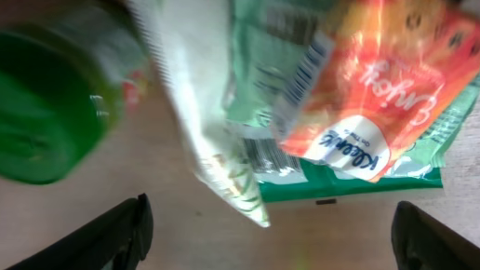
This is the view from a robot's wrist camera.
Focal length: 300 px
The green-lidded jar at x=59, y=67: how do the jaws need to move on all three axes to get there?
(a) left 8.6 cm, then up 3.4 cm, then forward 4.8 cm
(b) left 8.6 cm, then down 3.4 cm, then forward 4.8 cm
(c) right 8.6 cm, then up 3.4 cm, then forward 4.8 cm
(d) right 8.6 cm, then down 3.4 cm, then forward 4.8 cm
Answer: a
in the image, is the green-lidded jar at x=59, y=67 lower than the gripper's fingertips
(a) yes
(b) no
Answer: b
